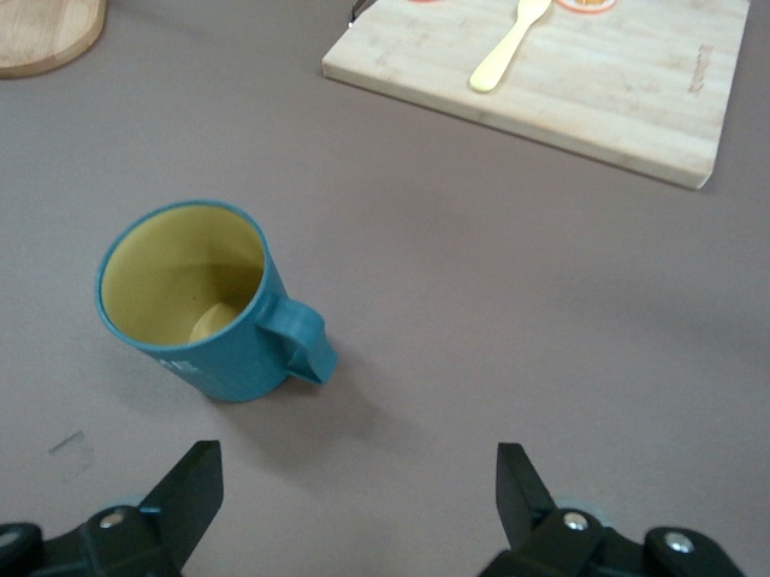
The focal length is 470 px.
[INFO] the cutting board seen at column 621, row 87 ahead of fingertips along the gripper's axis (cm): 24.1
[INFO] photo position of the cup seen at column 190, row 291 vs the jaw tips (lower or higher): higher
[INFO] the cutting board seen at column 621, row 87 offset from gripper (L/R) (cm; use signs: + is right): 20.4
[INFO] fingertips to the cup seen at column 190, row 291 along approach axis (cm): 12.1
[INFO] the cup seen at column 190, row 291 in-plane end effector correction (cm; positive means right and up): (-10.9, 5.3)
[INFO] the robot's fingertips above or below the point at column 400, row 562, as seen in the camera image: above
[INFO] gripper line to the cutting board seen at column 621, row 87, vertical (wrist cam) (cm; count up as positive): 21.4
